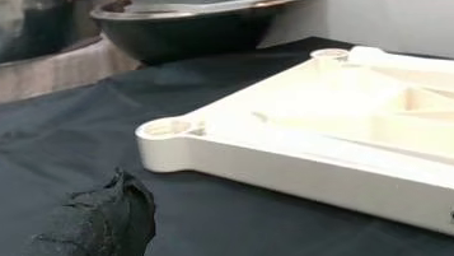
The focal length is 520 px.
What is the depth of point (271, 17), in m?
0.91
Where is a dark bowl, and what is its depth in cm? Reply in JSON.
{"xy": [153, 38], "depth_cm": 86.4}
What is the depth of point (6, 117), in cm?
66.0
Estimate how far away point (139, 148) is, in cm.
48.8
